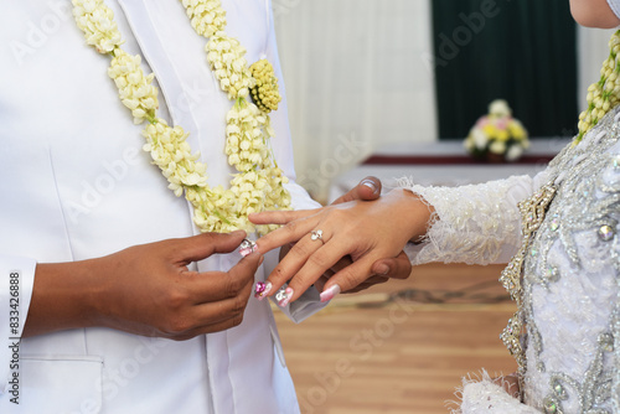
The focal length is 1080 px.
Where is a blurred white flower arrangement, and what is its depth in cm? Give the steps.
Location: (497, 135)
Opposite edges: (469, 153), (518, 122)
Span in pixels = sqrt((518 - 469)^2 + (153 - 122)^2) = 58 px
True span: about 24.0 cm
Depth = focal length * true span / span in pixels = 1080 * 24.0 / 58 = 446.9 cm
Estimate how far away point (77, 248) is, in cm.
130.8
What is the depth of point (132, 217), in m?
1.328
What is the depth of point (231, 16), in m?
1.475
